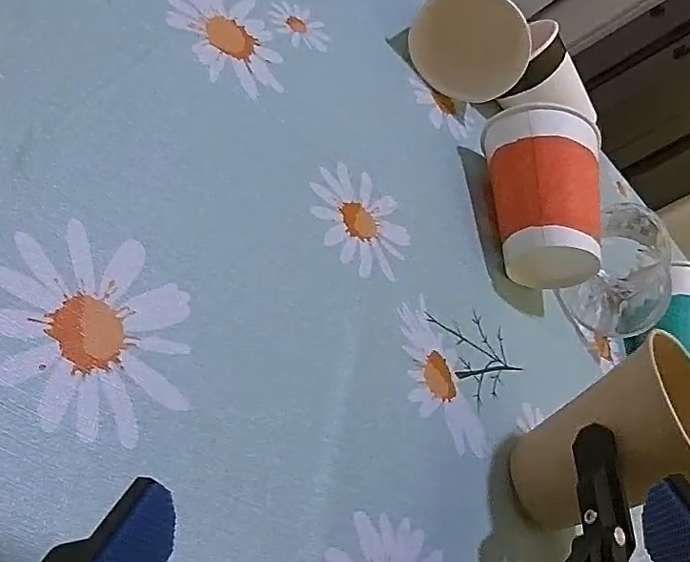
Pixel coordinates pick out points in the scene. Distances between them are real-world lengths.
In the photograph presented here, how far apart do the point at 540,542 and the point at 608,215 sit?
234 millimetres

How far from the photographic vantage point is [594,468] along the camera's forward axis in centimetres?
20.4

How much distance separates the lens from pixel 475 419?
0.26m

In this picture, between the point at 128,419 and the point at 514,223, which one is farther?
the point at 514,223

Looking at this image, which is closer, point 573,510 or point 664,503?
point 664,503

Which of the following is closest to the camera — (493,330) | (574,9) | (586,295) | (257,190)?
(257,190)

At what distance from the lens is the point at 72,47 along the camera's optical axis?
19.2 centimetres

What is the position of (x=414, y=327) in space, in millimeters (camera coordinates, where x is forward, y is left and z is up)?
(255, -30, -20)

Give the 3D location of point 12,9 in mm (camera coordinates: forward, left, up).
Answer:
(178, 127, 102)

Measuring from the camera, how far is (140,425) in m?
0.16

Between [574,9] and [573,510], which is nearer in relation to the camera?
[573,510]

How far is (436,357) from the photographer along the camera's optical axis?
257 millimetres

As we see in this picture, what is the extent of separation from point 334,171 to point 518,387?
143 millimetres

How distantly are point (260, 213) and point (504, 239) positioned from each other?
15.5 cm

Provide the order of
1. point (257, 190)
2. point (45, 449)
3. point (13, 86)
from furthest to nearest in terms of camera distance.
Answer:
1. point (257, 190)
2. point (13, 86)
3. point (45, 449)

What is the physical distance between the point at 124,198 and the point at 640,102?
1264 mm

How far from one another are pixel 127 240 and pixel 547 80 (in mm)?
313

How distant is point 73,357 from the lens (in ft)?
0.50

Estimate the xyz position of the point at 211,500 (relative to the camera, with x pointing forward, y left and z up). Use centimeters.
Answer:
(16.1, 4.0, -6.3)

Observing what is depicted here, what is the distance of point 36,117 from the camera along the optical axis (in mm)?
172

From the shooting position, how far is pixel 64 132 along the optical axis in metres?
0.18

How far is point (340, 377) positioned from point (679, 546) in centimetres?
14.5

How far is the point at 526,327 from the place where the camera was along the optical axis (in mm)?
319
